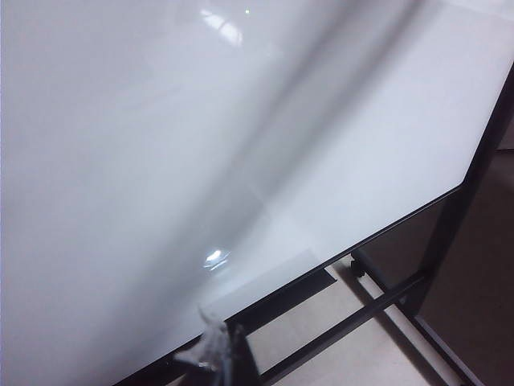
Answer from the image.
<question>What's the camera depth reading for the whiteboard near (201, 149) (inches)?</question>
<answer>approx. 12.8 inches</answer>
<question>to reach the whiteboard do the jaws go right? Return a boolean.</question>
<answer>false</answer>
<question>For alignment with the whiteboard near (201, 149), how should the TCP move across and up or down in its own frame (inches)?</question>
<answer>left by 1.9 inches, then down by 1.7 inches</answer>
